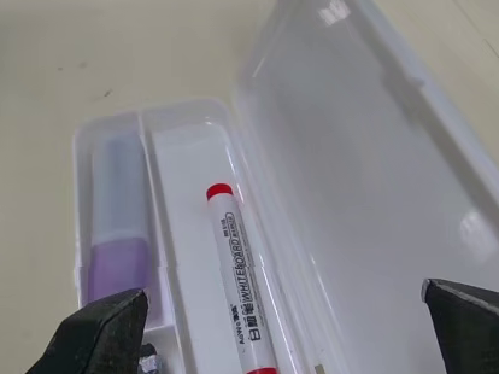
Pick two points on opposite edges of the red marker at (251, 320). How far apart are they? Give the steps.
Actual size ≈ 1.4 cm
Edge pixels: (233, 325), (264, 318)
Apparent size = √((264 - 233)² + (325 - 318)²) = 32 px
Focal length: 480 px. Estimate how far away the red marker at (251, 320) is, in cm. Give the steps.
Distance = focal length × actual size / apparent size = 480 × 1.4 / 32 = 21.0 cm
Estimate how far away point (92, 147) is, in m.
0.271
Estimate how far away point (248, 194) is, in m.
0.247
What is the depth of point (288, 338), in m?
0.201
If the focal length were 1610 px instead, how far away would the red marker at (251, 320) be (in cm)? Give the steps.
Distance = focal length × actual size / apparent size = 1610 × 1.4 / 32 = 70.4 cm
